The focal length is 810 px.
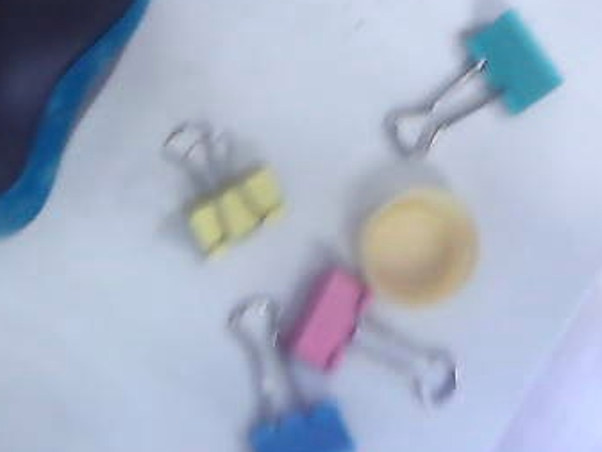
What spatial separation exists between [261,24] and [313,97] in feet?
0.086

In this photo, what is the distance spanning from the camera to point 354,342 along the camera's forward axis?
0.749 ft

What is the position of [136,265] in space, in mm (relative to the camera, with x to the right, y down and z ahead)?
(-46, 11, 223)

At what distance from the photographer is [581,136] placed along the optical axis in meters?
0.250

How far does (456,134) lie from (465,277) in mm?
42

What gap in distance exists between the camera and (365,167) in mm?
238

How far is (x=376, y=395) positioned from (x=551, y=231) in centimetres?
7.0

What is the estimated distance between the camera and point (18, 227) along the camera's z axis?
0.206m

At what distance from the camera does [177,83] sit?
0.233m

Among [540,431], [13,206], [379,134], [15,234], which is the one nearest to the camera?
[13,206]

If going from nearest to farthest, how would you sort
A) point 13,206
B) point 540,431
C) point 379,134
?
point 13,206 < point 379,134 < point 540,431

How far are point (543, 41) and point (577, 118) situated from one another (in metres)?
0.025

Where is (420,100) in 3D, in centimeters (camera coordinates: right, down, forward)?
(3.4, -3.6, 24.4)

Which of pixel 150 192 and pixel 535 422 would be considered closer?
pixel 150 192

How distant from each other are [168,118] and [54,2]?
0.046 meters

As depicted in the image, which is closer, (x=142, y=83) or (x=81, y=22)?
(x=81, y=22)

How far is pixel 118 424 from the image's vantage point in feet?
0.707

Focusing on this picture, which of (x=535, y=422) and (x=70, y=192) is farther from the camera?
(x=535, y=422)

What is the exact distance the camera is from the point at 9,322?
21.5 centimetres

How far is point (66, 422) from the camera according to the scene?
213mm

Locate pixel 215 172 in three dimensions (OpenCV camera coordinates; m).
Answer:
(-0.024, -0.015, 0.230)

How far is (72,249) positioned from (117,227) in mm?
14

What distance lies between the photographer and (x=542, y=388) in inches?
11.70
